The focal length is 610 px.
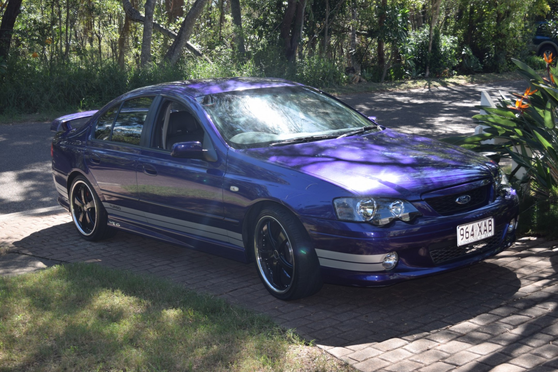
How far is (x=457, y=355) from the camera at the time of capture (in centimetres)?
364

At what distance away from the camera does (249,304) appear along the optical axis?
4.72m

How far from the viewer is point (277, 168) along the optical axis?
4711 mm

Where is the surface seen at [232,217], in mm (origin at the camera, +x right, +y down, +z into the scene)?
(-380, 256, 5000)

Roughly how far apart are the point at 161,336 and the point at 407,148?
2506 mm

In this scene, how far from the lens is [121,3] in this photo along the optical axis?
29969 millimetres

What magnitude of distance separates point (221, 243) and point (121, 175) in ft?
5.00

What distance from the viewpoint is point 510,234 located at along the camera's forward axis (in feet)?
16.0

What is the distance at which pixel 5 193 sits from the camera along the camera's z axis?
9.12 meters

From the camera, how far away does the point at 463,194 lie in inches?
179

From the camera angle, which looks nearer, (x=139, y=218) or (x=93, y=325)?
(x=93, y=325)

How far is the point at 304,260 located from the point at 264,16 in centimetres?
1913

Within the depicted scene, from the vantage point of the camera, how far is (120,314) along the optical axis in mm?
4449

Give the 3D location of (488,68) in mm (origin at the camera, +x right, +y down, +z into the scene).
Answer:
(8662, -4873, 25375)

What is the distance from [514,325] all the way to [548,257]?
5.05 feet

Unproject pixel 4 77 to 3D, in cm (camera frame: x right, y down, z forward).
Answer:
(-720, -285, 1611)

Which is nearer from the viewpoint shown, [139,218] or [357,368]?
[357,368]

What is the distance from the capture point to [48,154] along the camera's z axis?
37.9 feet

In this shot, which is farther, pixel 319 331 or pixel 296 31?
pixel 296 31

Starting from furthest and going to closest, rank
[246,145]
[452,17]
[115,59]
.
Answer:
1. [452,17]
2. [115,59]
3. [246,145]

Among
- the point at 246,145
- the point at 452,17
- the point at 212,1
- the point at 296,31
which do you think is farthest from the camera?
the point at 212,1

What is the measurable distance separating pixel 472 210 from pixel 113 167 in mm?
3547

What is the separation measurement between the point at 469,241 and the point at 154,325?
231cm
